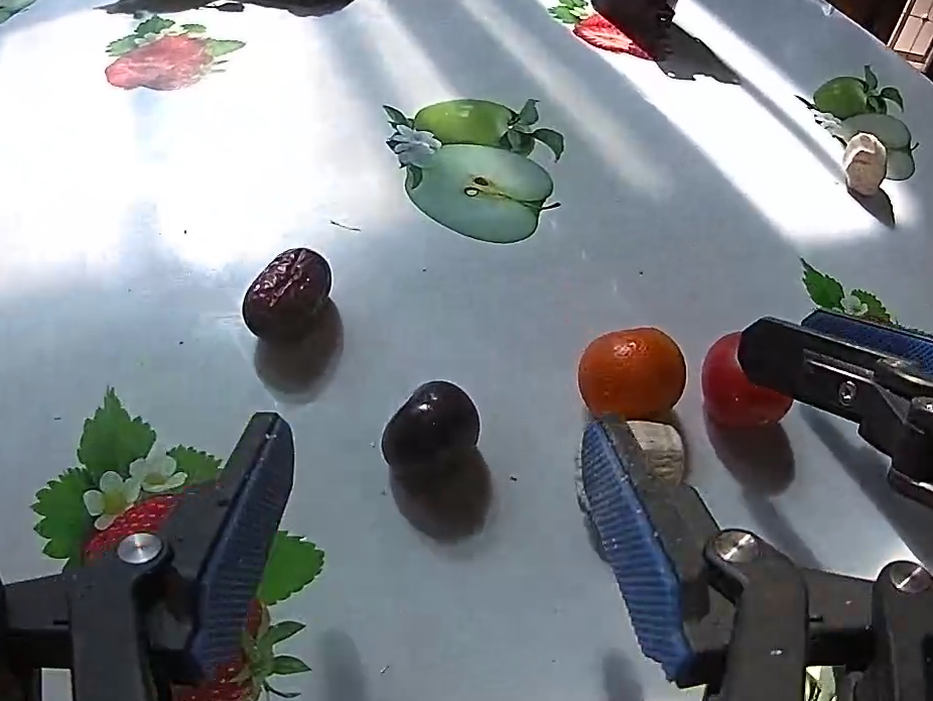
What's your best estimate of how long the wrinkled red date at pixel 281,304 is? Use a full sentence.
The overall length of the wrinkled red date at pixel 281,304 works out to 3.0 cm.
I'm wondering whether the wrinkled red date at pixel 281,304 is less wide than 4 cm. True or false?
True
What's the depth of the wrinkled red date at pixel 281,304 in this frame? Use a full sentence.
Relative to the camera, the wrinkled red date at pixel 281,304 sits at a depth of 17.1 cm.
